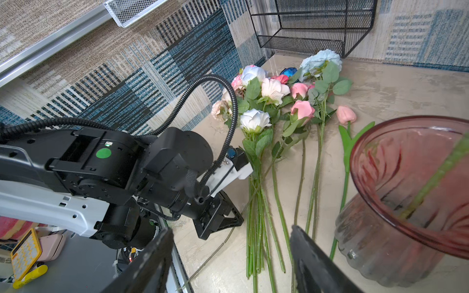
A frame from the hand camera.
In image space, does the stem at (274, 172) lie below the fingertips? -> No.
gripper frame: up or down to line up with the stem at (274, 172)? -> It's down in the gripper's frame.
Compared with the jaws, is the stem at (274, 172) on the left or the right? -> The stem at (274, 172)? right.
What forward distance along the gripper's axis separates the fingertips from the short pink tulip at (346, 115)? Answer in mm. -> Approx. 312 millimeters.
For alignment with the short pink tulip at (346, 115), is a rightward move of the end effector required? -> yes
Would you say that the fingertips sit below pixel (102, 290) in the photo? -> No.
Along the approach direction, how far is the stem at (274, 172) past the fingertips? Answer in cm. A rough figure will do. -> The stem at (274, 172) is 27 centimeters ahead.
